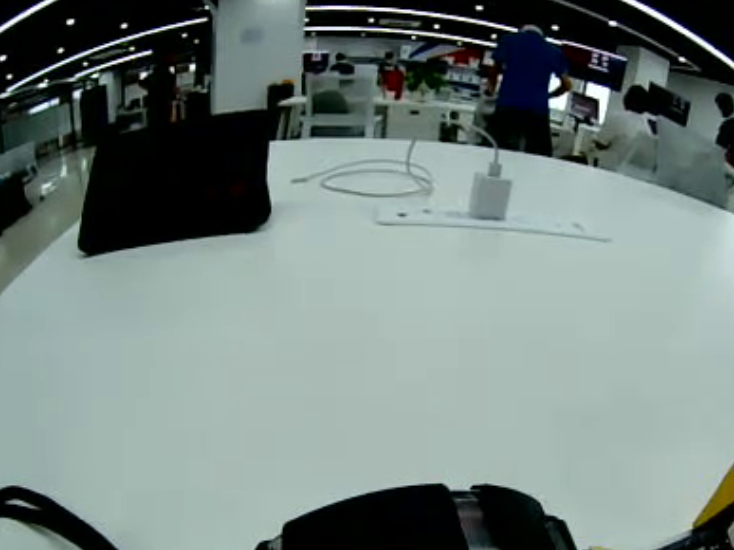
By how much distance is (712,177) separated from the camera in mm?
1102

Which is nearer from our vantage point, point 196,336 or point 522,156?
point 196,336

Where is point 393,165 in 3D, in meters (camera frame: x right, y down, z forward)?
(0.041, -0.194, 0.697)

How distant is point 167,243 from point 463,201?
363 mm

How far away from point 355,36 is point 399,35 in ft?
2.201

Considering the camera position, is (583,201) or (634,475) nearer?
(634,475)

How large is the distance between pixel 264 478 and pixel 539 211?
1.619 feet

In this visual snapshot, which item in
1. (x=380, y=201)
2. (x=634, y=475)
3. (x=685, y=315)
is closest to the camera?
(x=634, y=475)

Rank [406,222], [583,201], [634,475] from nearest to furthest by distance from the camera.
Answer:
[634,475] < [406,222] < [583,201]

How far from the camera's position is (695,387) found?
20.8 centimetres

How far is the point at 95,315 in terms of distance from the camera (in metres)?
0.280

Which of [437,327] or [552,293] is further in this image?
[552,293]

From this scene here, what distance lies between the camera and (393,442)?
17.8cm

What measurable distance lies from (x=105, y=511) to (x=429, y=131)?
3.446 meters

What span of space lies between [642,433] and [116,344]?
347mm

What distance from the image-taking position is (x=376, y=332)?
25.7 centimetres

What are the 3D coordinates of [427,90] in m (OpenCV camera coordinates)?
(0.488, -1.759, 3.479)

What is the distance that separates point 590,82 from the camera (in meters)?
3.334

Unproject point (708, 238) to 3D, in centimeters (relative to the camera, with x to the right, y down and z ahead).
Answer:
(65.7, -11.8, 58.7)

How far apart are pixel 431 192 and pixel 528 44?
2804 mm

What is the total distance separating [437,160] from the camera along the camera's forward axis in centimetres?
76.1

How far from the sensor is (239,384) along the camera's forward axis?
0.701ft

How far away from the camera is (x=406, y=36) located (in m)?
5.661
